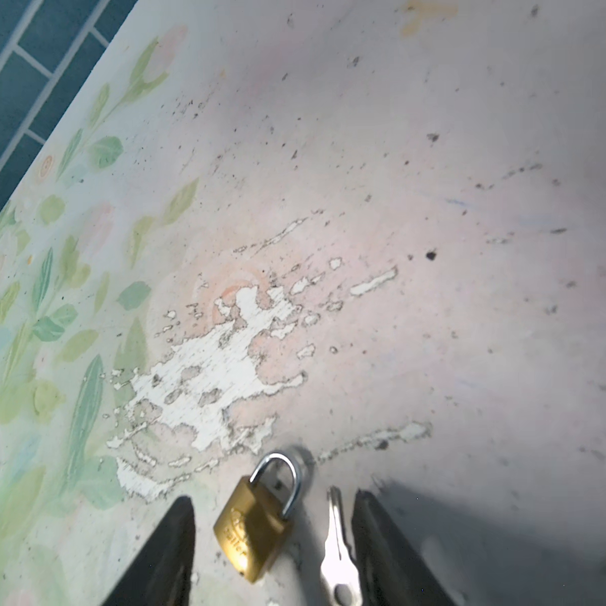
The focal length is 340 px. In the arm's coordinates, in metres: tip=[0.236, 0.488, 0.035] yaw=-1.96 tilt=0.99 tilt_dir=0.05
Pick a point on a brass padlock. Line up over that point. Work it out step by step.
Brass padlock: pixel (252, 528)
Spot straight below the gripper: (293, 507)
Gap right in the picture ≈ -0.011 m
Gap up in the picture ≈ -0.005 m
Picture right, in the arm's axes = (cos(yaw), sin(yaw)) = (cos(-1.96), sin(-1.96)) = (-0.379, -0.925)
Picture up, in the arm's axes = (-sin(yaw), cos(yaw)) = (0.925, -0.379)
Move = gap right * picture right + gap up * picture up = -0.011 * (-0.379, -0.925) + (-0.005) * (0.925, -0.379) = (0.000, 0.012) m
Goal = tip + move = (0.236, 0.488) + (0.000, 0.012) = (0.236, 0.500) m
Length of the move = sqrt(0.000^2 + 0.012^2) = 0.012 m
Lined up to begin with (within 0.02 m)? 0.012 < 0.02, so yes
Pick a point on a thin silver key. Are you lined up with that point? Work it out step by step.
Thin silver key: pixel (339, 573)
Spot straight below the gripper: (293, 507)
Gap right in the picture ≈ 0.013 m
Gap up in the picture ≈ -0.015 m
Picture right, in the arm's axes = (cos(yaw), sin(yaw)) = (cos(-1.96), sin(-1.96)) = (-0.379, -0.925)
Picture up, in the arm's axes = (-sin(yaw), cos(yaw)) = (0.925, -0.379)
Move = gap right * picture right + gap up * picture up = 0.013 * (-0.379, -0.925) + (-0.015) * (0.925, -0.379) = (-0.019, -0.006) m
Goal = tip + move = (0.236, 0.488) + (-0.019, -0.006) = (0.217, 0.482) m
Length of the move = sqrt((-0.019)^2 + (-0.006)^2) = 0.01992 m
Lined up (within 0.02 m)? 0.01992 < 0.02, so yes
